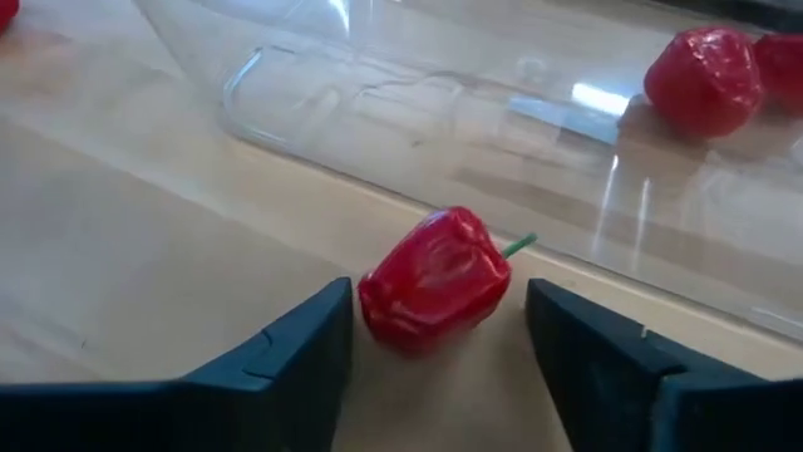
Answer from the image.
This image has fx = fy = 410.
### Need the left-right offset of the red tomato at pixel (704, 89) wrt the fingertips. (Unit: cm)
right 8.3

### Going 5 cm along the direction the fingers point: short of the green stem at pixel (531, 237) still? True or false?
false

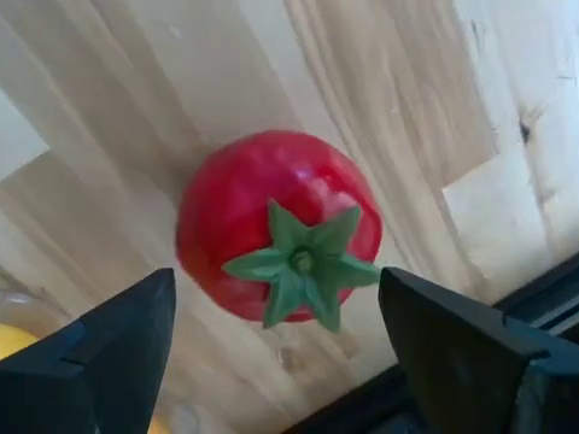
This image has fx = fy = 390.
### Need the left-right offset of the tomato at pixel (279, 229) wrt the fingertips. (Unit: cm)
left 0.1

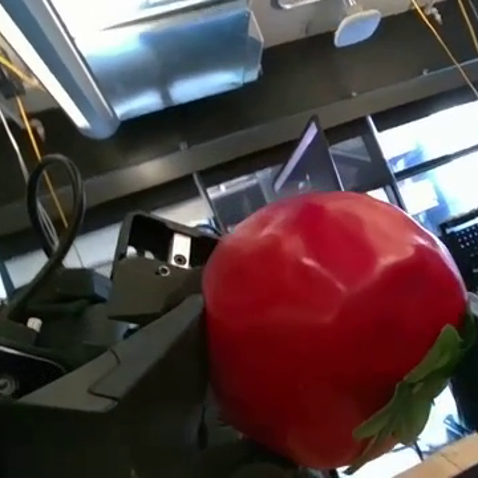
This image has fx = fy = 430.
### Need the left-right offset of the red tomato at pixel (333, 287) wrt the fingertips. (Unit: cm)
left 0.3

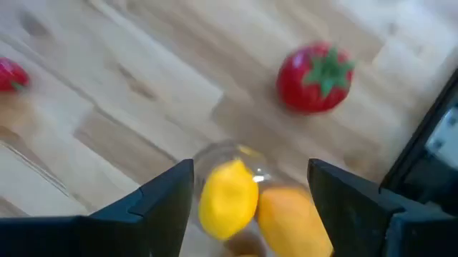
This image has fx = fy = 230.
### Need the left-right offset of the yellow lemon at pixel (227, 203) wrt the fingertips. (Unit: cm)
left 1.5

